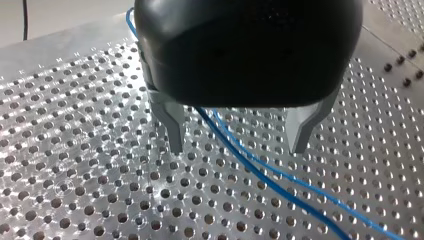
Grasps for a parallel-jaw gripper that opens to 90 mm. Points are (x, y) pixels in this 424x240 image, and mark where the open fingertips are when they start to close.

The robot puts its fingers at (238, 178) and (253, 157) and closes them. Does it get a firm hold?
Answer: Yes

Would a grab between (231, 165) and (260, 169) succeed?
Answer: No

